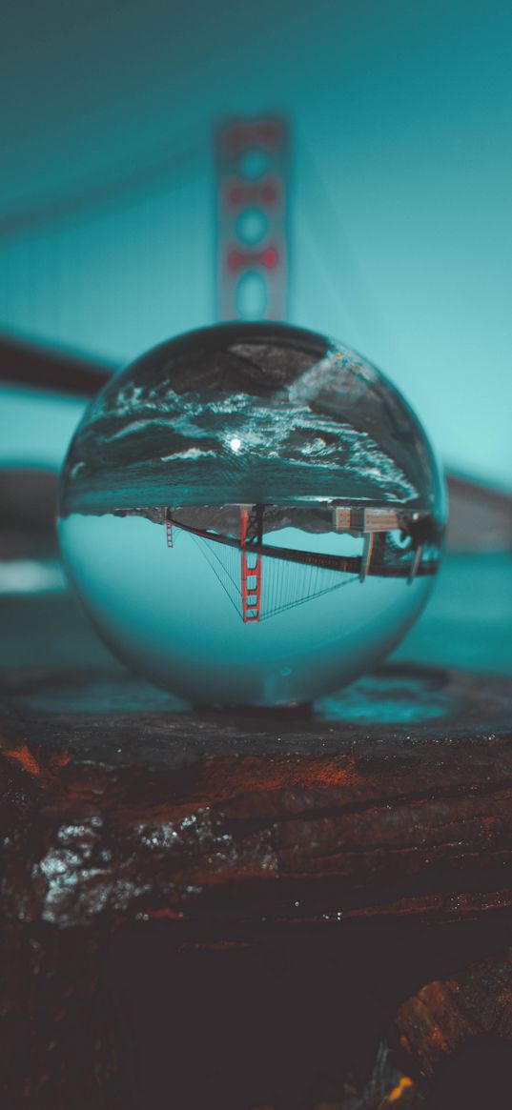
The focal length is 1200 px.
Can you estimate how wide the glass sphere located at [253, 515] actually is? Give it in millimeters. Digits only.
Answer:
80
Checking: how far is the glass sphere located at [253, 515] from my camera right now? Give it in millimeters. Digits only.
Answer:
235
